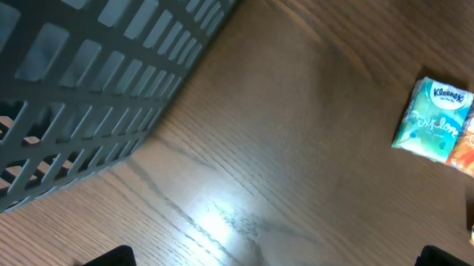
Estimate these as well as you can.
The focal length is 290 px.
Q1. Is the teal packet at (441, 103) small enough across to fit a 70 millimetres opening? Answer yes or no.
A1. yes

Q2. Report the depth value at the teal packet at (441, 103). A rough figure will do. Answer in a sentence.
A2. The image puts the teal packet at (441, 103) at a depth of 281 millimetres.

